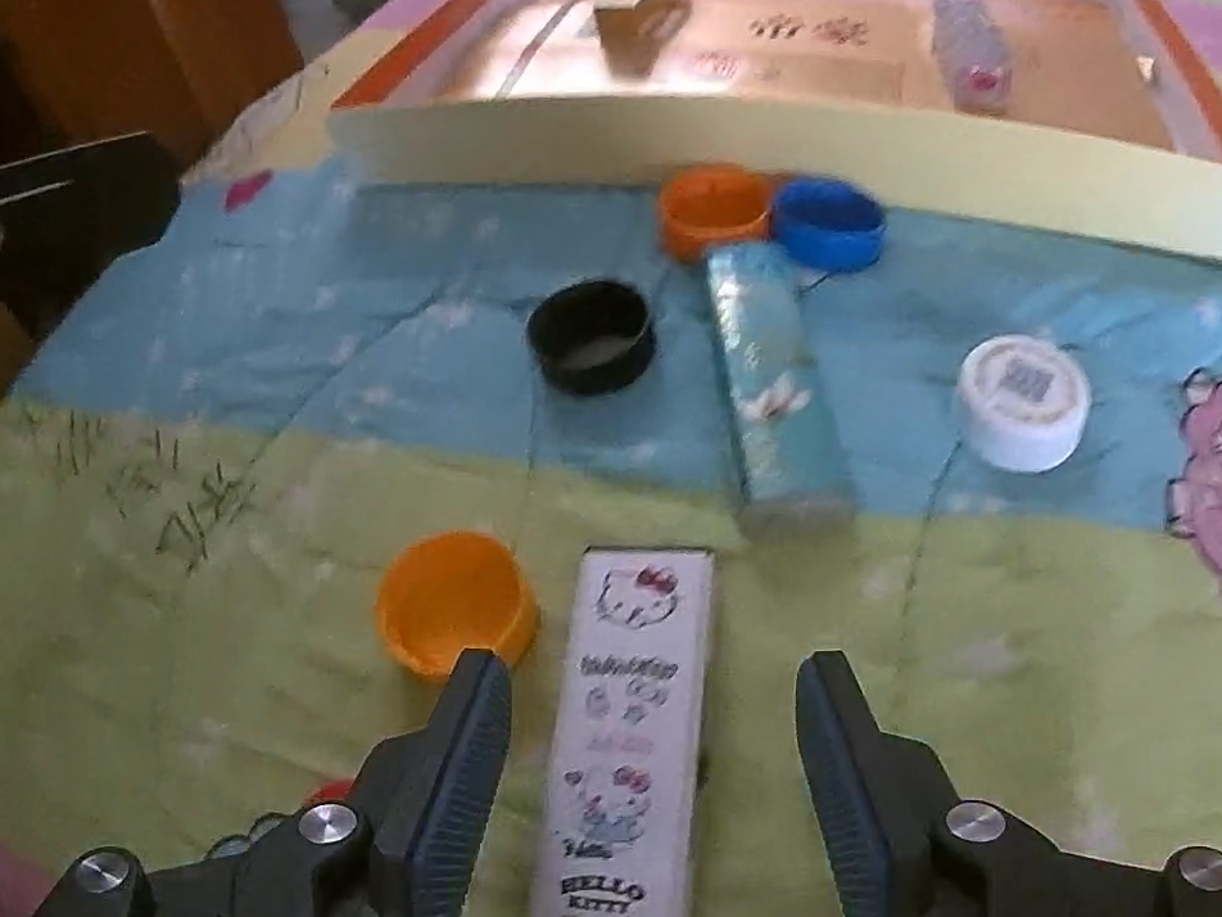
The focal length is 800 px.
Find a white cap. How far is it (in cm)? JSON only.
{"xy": [1024, 384], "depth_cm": 15.6}
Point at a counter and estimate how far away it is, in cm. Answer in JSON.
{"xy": [1059, 713], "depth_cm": 12.6}
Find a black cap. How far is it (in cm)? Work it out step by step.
Position in the image: (591, 335)
Endpoints: (537, 361), (652, 315)
Span in pixels = √((652 − 537)² + (361 − 315)²) = 124 px
Real span ≈ 3.0 cm
Distance from the camera = focal length × real span / span in pixels = 800 × 3.0 / 124 = 19.4 cm
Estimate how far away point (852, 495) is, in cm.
15.6
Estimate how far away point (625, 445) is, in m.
0.17
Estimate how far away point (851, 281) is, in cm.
19.6
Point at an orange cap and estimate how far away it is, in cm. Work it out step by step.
Position in the image: (711, 209)
Endpoints: (659, 213), (769, 213)
Span in pixels = 769 − 659 = 110 px
Real span ≈ 3.0 cm
Distance from the camera = focal length × real span / span in pixels = 800 × 3.0 / 110 = 21.8 cm
